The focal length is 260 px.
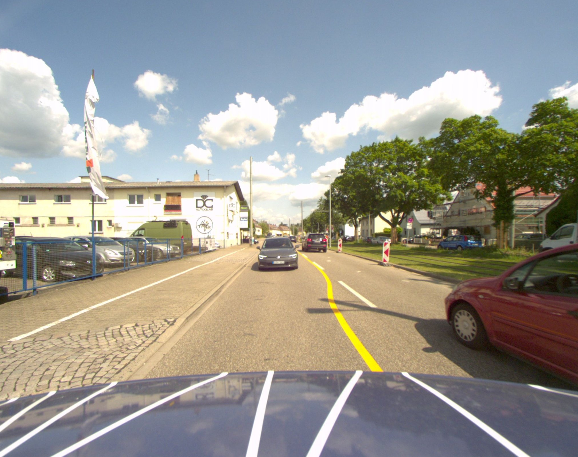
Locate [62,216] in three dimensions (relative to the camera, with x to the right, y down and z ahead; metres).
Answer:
(-26.69, -1.44, 29.00)

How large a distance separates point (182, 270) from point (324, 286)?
22.6ft

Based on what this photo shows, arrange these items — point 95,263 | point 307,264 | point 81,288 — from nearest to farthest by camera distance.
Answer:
point 81,288
point 95,263
point 307,264

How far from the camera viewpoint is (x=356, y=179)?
33.8 meters

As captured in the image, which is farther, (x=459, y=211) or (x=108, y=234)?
(x=459, y=211)

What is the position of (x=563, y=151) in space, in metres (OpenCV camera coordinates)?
(14.91, -4.13, 15.58)

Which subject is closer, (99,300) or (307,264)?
(99,300)

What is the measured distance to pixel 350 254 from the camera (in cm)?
2089

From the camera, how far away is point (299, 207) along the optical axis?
65295 mm

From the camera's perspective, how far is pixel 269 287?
8.35 meters

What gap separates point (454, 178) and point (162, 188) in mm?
28288

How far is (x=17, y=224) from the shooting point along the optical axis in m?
28.8

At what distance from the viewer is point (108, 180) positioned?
3491cm

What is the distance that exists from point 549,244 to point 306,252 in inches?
604

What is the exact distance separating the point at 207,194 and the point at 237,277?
2152cm

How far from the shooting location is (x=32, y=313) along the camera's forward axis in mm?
4843

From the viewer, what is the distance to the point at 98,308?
544 centimetres

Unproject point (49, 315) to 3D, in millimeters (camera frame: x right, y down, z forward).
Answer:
(-4824, 1735, 4846)

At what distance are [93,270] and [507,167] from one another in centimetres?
2265

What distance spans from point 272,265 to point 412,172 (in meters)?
29.0

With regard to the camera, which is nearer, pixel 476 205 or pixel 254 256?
pixel 254 256

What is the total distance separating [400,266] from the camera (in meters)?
12.9

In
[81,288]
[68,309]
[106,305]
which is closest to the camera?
[68,309]
